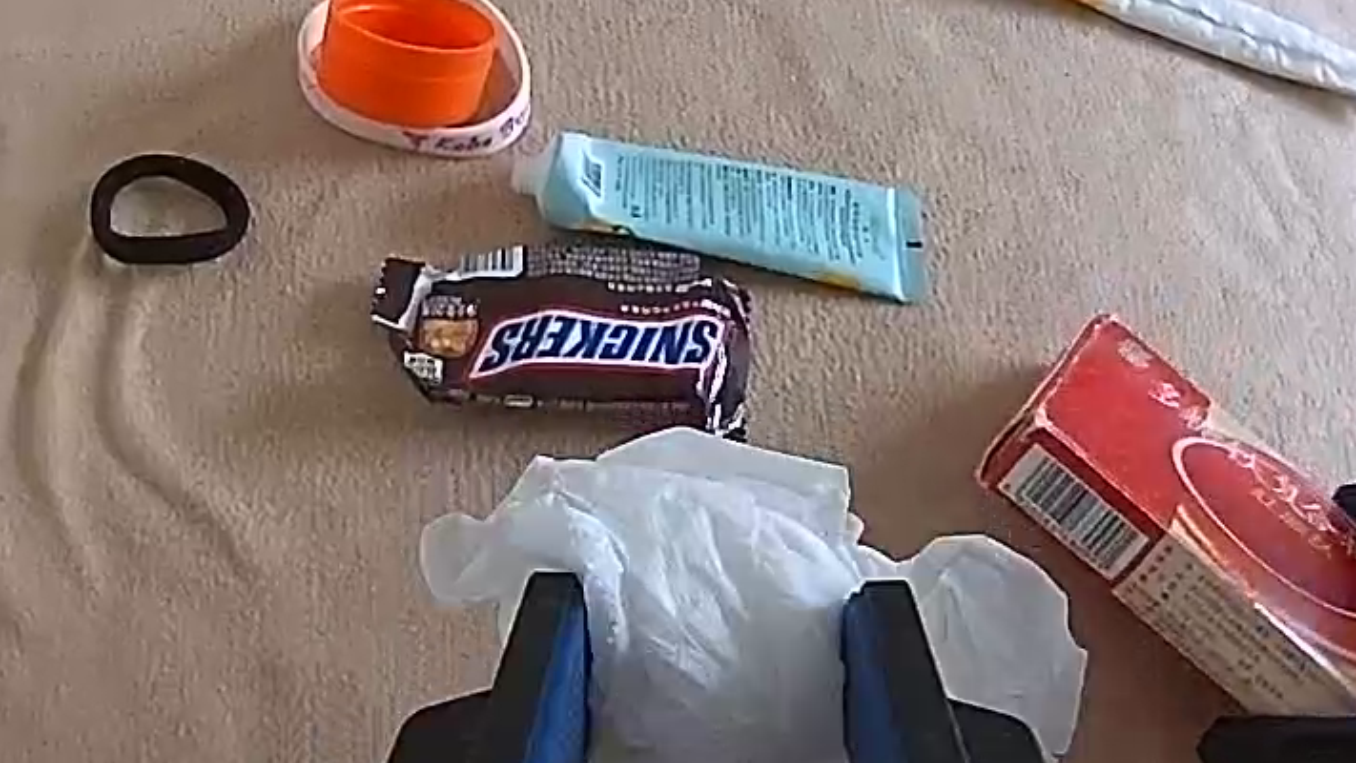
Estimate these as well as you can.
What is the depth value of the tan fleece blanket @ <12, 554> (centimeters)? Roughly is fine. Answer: 21 cm.
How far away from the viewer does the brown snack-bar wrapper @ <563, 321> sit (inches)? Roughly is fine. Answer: 10 in.
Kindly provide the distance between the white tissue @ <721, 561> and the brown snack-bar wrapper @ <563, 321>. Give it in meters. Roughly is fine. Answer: 0.15 m.
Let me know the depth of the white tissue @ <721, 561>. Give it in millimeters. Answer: 116 mm.
